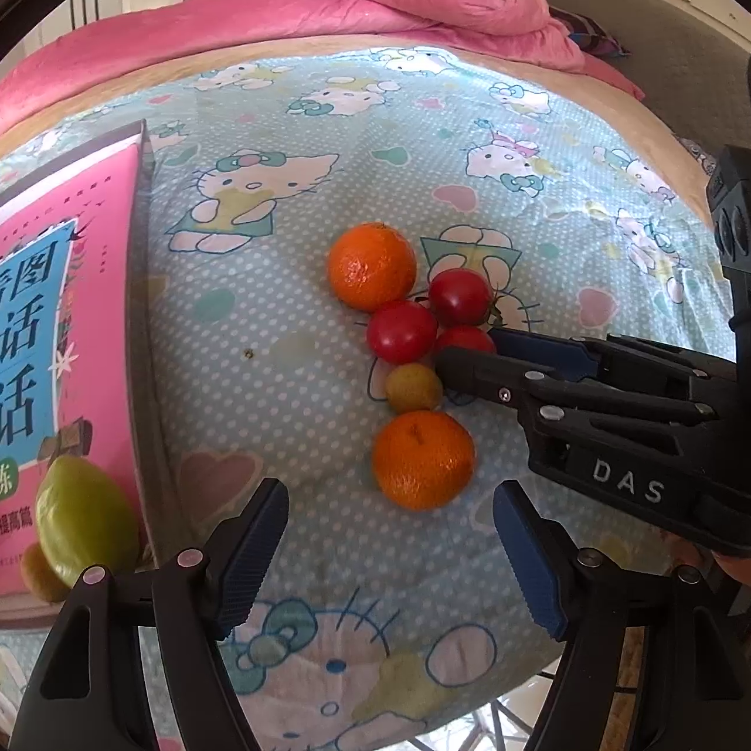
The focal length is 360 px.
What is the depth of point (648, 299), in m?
0.212
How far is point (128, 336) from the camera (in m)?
0.107
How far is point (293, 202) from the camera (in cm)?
19.2
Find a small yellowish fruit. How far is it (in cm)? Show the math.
Pixel: (414, 388)
Opposite edges: (384, 391), (441, 384)
Span in pixels = √((441 - 384)² + (391 - 384)²) = 57 px
Real span ≈ 2.4 cm
Distance = focal length × real span / span in pixels = 360 × 2.4 / 57 = 15.2 cm
